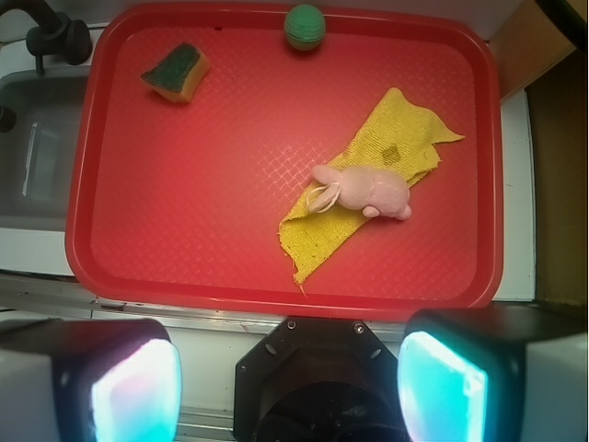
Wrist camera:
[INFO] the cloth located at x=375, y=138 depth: 28.0 centimetres
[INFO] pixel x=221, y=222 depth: 29.2 centimetres
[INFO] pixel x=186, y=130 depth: 30.1 centimetres
